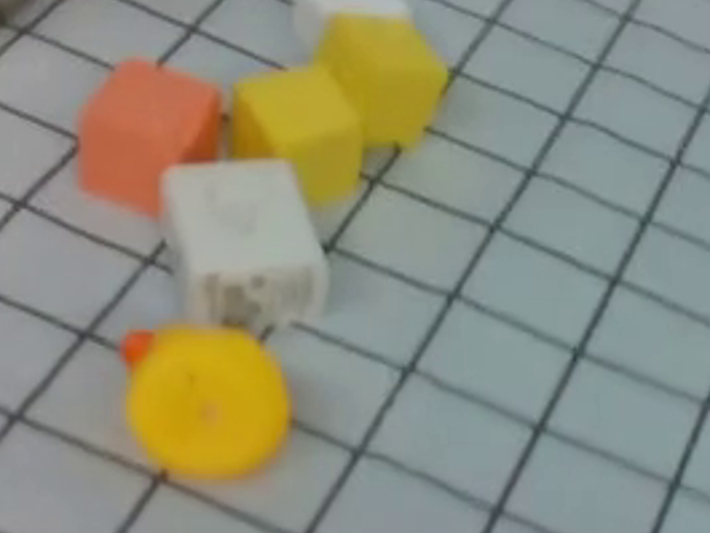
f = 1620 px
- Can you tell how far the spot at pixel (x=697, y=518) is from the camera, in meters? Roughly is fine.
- Roughly 0.52 meters.
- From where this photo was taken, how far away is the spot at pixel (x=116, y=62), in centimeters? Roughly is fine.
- Close to 64 centimeters.
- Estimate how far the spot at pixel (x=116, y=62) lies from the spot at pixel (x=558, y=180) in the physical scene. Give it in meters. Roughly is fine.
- Somewhere around 0.17 meters.
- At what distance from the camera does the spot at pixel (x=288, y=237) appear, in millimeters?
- Estimated at 544 millimeters.
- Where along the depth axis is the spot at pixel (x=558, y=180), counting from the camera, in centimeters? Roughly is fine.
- Depth: 63 centimeters.
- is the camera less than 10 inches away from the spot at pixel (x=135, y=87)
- no
